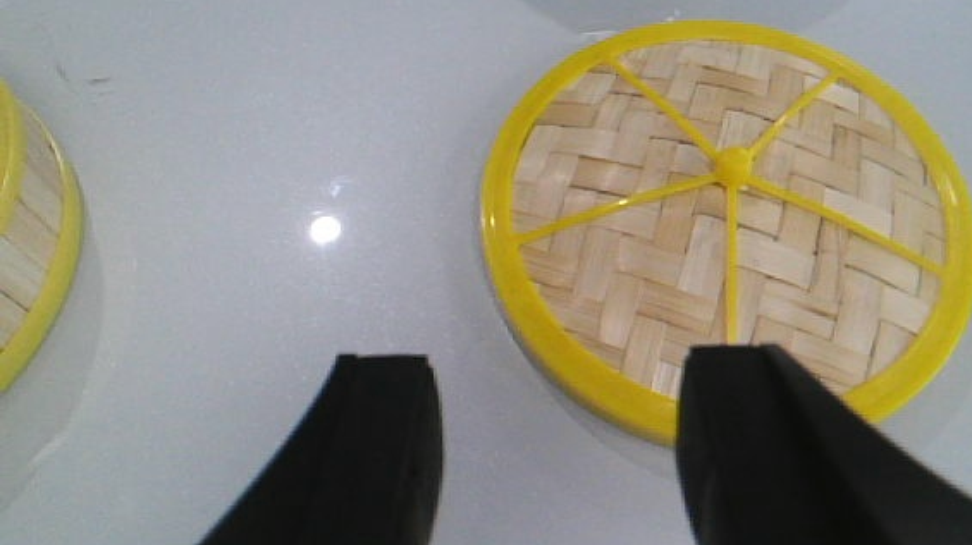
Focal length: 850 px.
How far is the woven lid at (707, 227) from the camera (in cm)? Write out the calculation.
Real size ≈ 21.9 cm
Endpoints: (485, 252), (967, 200)
Size in the image = sqrt((967 - 485)^2 + (252 - 200)^2) = 485 px
Distance = focal length * real size / size in the image = 850 * 21.9 / 485 = 38.4 cm
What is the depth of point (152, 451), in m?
0.345
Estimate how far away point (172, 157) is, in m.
0.422
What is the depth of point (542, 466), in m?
0.343
